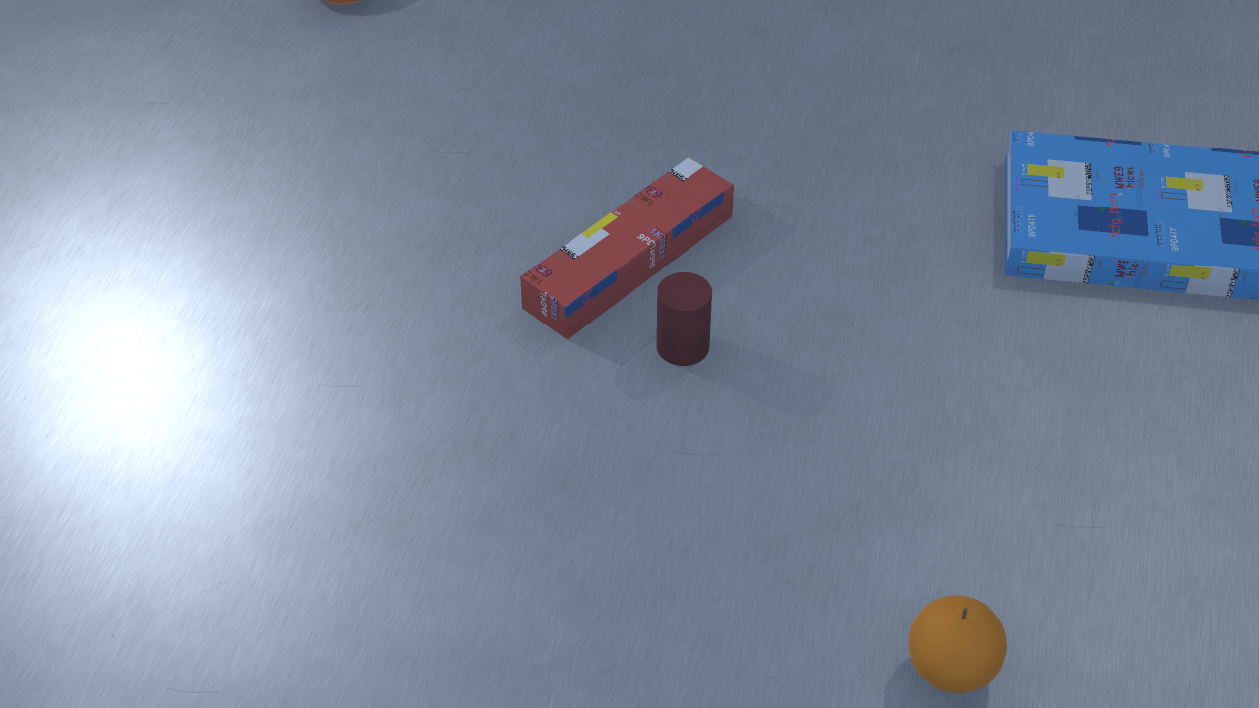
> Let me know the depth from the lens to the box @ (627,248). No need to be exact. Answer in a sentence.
The distance from the camera to the box @ (627,248) comes out to 138 centimetres.
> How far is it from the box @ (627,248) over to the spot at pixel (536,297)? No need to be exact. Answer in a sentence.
The estimated distance from the spot at pixel (536,297) to the box @ (627,248) is 8 centimetres.
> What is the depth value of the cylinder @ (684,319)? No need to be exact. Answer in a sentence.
From the lens, the cylinder @ (684,319) is about 131 centimetres away.
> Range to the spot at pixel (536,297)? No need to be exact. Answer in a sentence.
Looking through the camera, the spot at pixel (536,297) is about 136 centimetres away.
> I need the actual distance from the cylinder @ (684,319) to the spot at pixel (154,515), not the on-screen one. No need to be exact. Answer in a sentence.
The estimated distance from the spot at pixel (154,515) to the cylinder @ (684,319) is 39 centimetres.
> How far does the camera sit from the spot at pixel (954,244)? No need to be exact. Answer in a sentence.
The range from the camera to the spot at pixel (954,244) is 143 centimetres.
